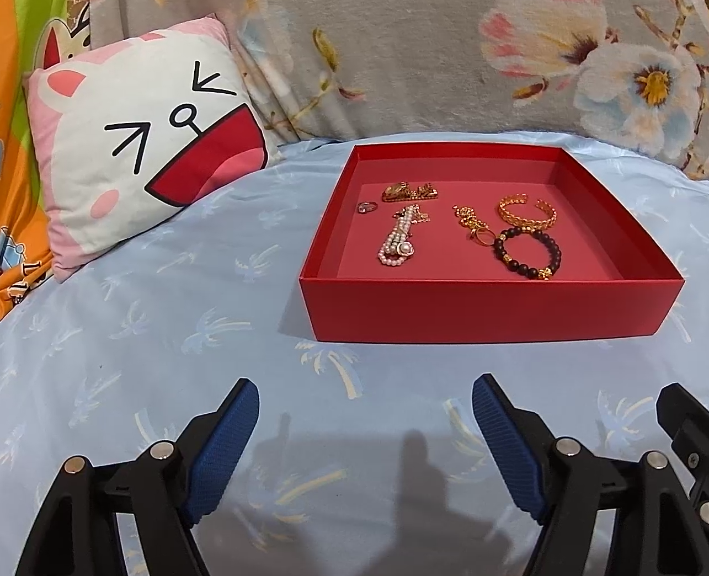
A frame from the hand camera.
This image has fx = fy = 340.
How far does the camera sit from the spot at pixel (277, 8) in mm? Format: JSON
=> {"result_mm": 364}
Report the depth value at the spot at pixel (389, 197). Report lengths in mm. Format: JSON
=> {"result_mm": 337}
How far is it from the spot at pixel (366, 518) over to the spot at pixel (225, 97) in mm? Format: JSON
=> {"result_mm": 488}
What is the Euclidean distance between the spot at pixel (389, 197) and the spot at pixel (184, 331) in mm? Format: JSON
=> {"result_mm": 231}
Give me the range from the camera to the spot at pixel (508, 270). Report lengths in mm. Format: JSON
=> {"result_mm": 240}
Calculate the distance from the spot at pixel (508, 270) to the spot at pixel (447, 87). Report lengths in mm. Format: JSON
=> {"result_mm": 313}
